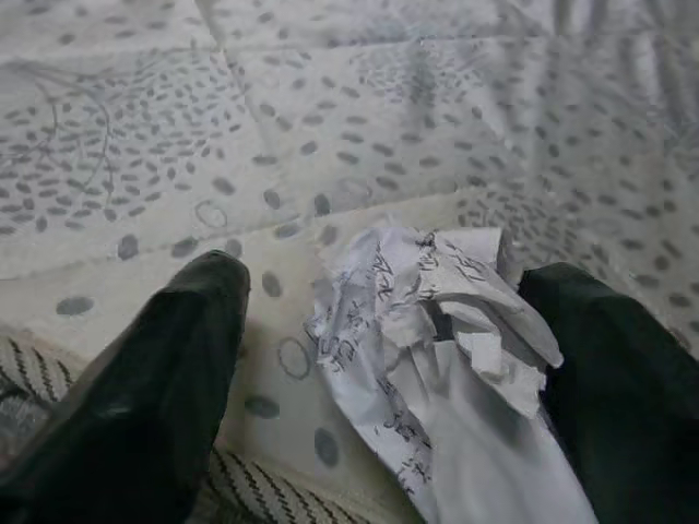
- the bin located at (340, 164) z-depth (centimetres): Not found
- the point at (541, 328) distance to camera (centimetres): 7.7
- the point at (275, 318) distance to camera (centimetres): 11.8
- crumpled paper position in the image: (437, 329)
